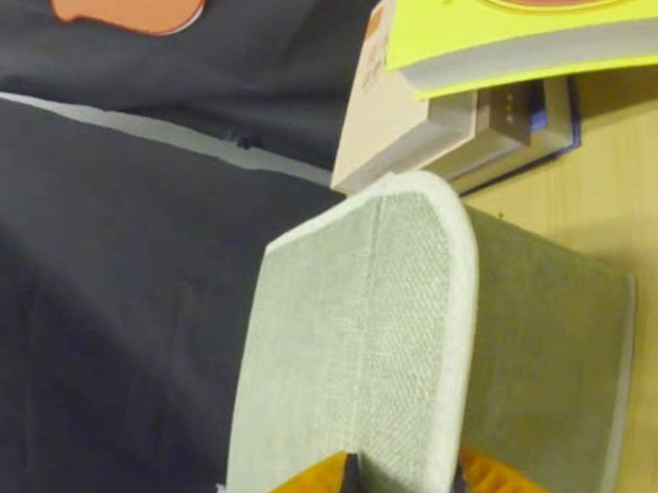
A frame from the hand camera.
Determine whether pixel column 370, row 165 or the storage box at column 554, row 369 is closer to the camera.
The storage box at column 554, row 369.
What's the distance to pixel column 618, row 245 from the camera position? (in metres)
0.251 m.
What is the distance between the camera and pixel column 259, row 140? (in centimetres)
101.2 cm.
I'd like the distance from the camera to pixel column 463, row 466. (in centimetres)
11.2 cm.
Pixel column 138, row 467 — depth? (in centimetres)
103.6 cm.
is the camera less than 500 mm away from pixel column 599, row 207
Yep.
